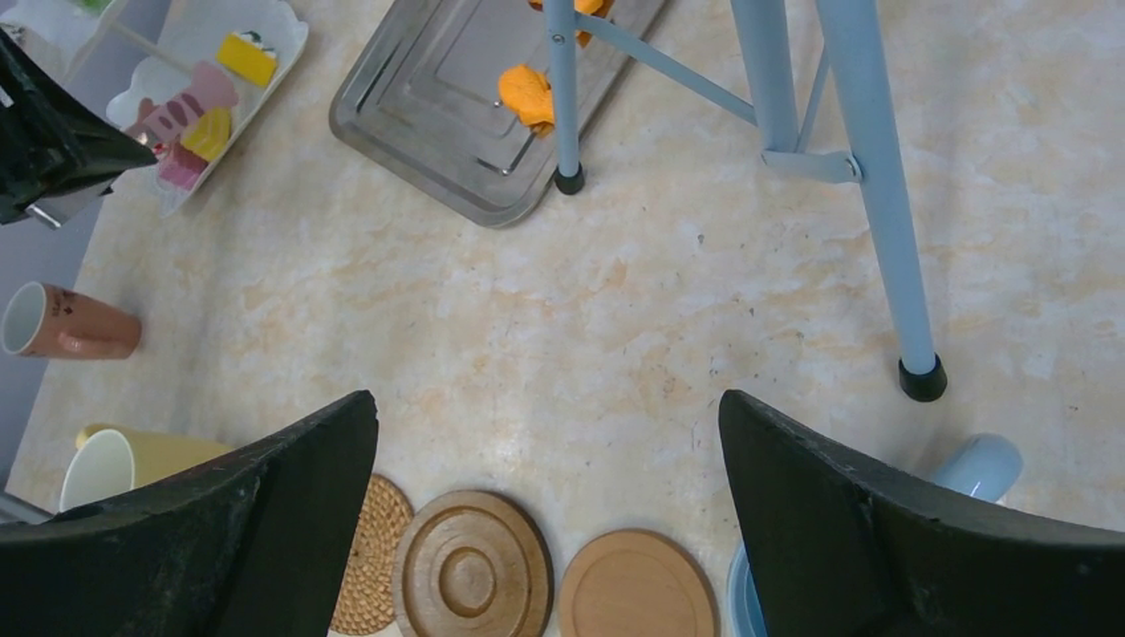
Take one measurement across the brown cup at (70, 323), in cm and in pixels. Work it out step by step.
True size ≈ 6.2 cm
Edges: (68, 359), (73, 292)
Apparent size = √((73 - 68)² + (359 - 292)²) = 67 px
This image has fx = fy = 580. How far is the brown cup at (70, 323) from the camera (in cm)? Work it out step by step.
Distance from the camera = focal length × true size / apparent size = 580 × 6.2 / 67 = 53.7 cm
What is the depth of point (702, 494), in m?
0.318
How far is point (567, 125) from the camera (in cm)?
31.7
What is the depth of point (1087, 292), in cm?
26.6
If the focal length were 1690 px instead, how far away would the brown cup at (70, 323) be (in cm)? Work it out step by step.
Distance from the camera = focal length × true size / apparent size = 1690 × 6.2 / 67 = 156.4 cm
